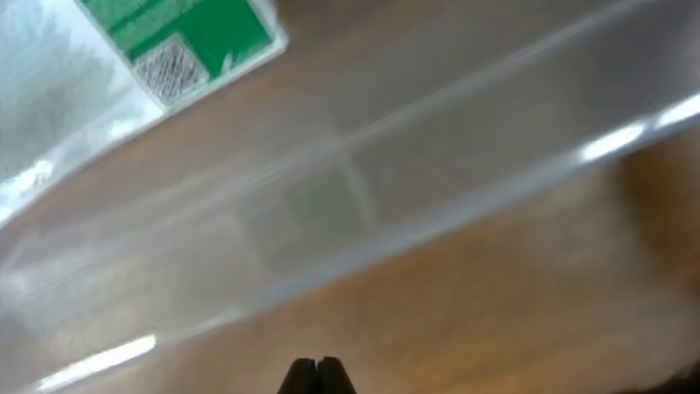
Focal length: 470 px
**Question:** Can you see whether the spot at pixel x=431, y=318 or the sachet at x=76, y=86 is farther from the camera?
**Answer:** The spot at pixel x=431, y=318, it's more distant.

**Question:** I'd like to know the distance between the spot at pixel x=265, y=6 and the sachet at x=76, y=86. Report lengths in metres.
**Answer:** ~0.067 metres

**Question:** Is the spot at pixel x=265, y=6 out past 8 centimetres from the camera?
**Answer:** yep

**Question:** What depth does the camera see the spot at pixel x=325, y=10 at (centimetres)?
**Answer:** I'd estimate 14.5 centimetres.

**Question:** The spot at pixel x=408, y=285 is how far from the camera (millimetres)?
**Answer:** Around 201 millimetres.

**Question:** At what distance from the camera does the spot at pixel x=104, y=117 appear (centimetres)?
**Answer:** The spot at pixel x=104, y=117 sits about 15.3 centimetres away.

